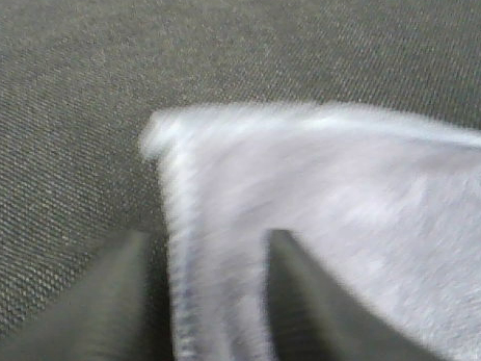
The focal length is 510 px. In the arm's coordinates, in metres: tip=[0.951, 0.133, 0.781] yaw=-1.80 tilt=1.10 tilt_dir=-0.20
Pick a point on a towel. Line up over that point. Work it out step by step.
Towel: pixel (412, 207)
Spot straight below the gripper: (206, 345)
Offset right in the picture ≈ 0.074 m
Offset up in the picture ≈ 0.047 m
Picture right, in the arm's axes = (cos(yaw), sin(yaw)) = (cos(-1.80), sin(-1.80)) = (-0.227, -0.974)
Picture up, in the arm's axes = (-sin(yaw), cos(yaw)) = (0.974, -0.227)
Move = offset right * picture right + offset up * picture up = 0.074 * (-0.227, -0.974) + 0.047 * (0.974, -0.227) = (0.029, -0.083) m
Goal = tip + move = (0.951, 0.133) + (0.029, -0.083) = (0.980, 0.050) m
Length of the move = sqrt(0.029^2 + (-0.083)^2) = 0.088 m
Lined up to begin with (within 0.02 m)? 0.088 >= 0.02, so no
